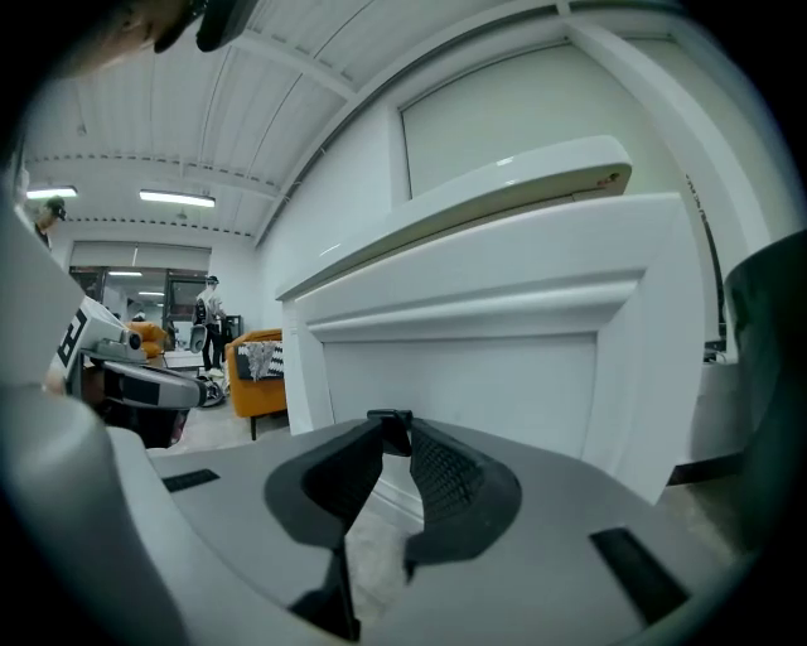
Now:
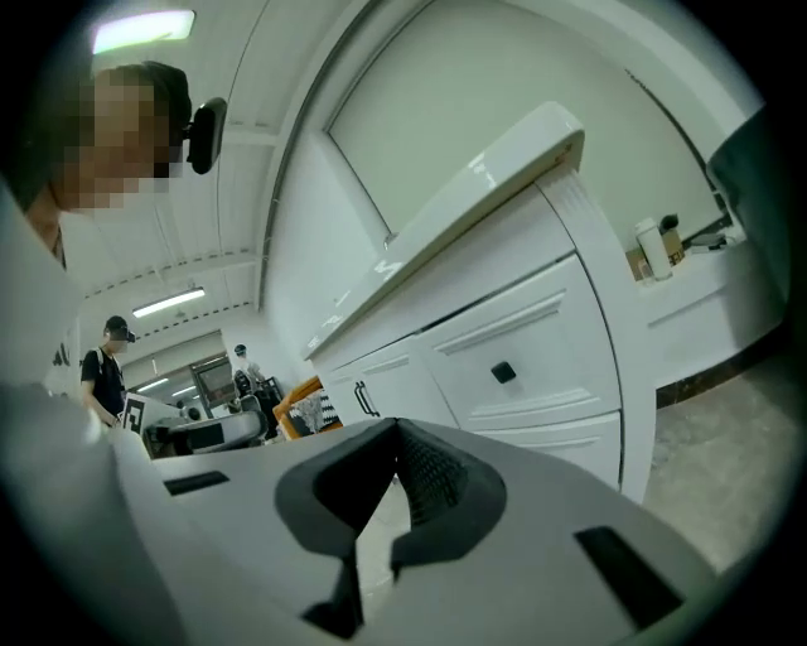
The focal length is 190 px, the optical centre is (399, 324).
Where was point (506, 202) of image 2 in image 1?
[535, 203]
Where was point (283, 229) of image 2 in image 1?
[316, 179]
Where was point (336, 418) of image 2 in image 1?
[281, 373]
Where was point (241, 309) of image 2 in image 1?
[240, 238]
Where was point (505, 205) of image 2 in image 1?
[533, 205]
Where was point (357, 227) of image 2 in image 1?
[384, 205]
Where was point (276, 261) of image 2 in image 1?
[295, 207]
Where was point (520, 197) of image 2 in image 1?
[550, 203]
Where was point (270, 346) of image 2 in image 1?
[251, 284]
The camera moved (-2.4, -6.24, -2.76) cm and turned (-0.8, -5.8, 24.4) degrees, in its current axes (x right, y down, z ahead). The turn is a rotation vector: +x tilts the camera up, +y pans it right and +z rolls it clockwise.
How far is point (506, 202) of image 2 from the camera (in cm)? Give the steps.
Same point in image 1: (535, 203)
Lens distortion: too large to triangulate
Estimated depth: about 19.7 cm
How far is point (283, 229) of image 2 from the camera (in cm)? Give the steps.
Same point in image 1: (316, 179)
Lens distortion: too large to triangulate
Estimated depth: about 186.8 cm
